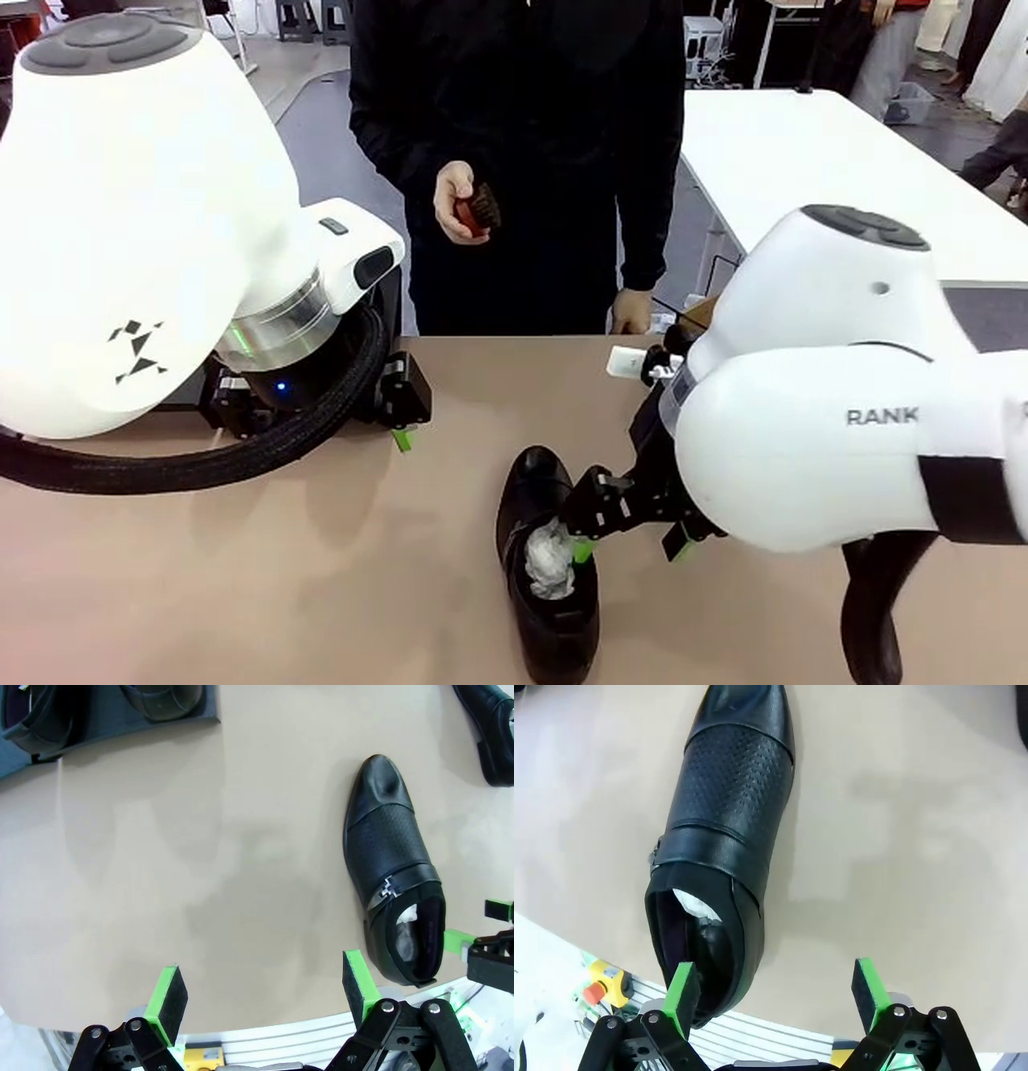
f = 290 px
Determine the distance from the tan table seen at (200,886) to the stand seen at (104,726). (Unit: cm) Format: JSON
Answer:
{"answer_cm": 21.8}
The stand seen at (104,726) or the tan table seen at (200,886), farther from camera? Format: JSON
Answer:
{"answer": "tan table"}
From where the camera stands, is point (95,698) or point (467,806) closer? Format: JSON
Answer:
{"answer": "point (95,698)"}
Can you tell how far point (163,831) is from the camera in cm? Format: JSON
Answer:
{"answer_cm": 32.9}
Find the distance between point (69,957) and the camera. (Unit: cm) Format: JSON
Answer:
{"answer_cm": 33.8}
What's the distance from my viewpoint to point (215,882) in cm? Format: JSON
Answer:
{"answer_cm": 34.0}
